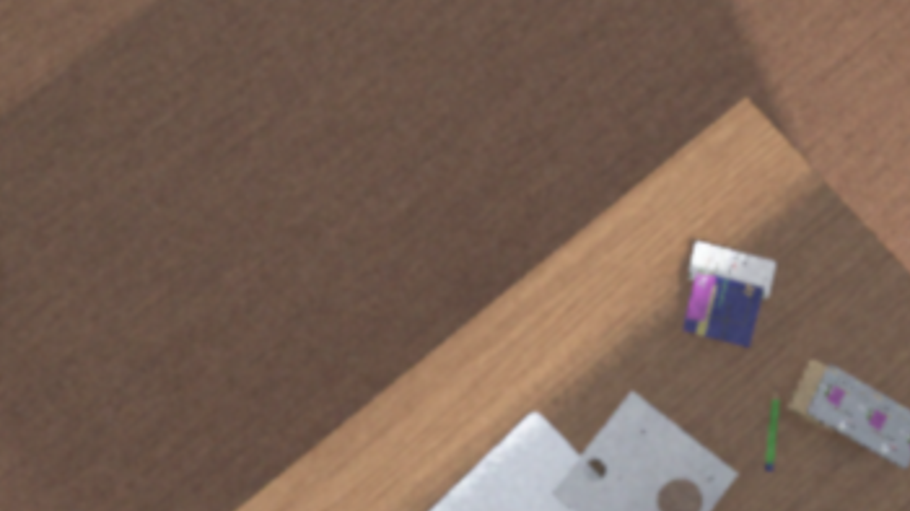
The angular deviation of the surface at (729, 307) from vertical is 82 degrees.
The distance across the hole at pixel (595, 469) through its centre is 25 mm.
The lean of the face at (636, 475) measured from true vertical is 89 degrees.
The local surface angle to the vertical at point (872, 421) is 76 degrees.
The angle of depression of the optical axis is 74 degrees.
